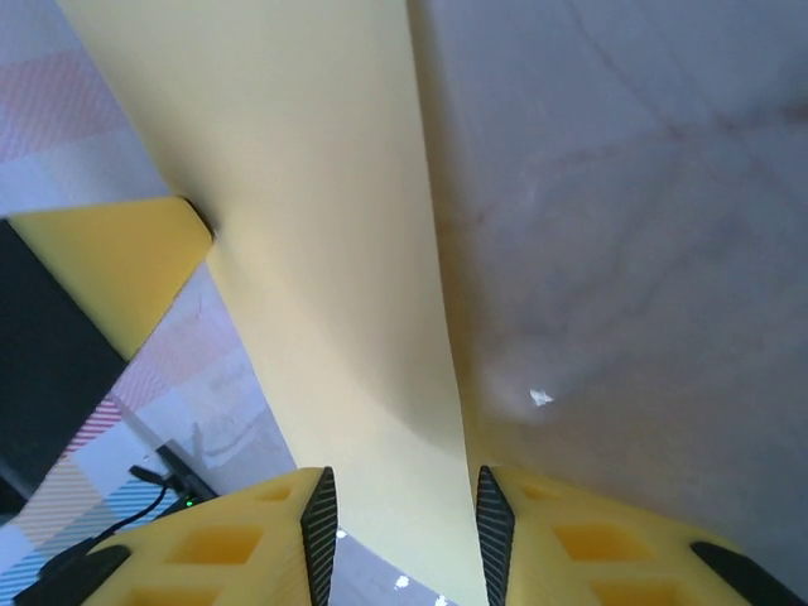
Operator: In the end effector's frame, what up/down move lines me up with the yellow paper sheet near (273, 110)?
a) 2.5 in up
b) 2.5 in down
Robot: a) 2.5 in up
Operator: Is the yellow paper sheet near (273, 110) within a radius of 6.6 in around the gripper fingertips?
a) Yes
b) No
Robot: a) Yes
